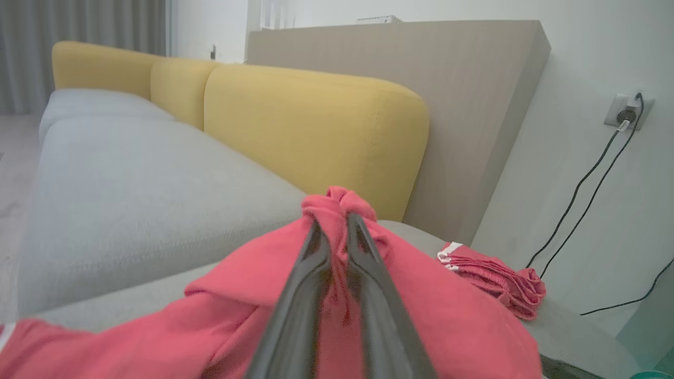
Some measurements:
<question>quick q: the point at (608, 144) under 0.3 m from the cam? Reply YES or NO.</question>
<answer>NO</answer>
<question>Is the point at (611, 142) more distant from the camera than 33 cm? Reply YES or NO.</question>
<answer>YES</answer>
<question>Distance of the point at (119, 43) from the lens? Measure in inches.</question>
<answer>98.1 in</answer>
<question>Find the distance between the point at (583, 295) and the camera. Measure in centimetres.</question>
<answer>79.1 cm</answer>
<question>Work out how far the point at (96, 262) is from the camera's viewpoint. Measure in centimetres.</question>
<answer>36.9 cm</answer>
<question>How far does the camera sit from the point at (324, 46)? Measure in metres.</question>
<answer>1.118 m</answer>
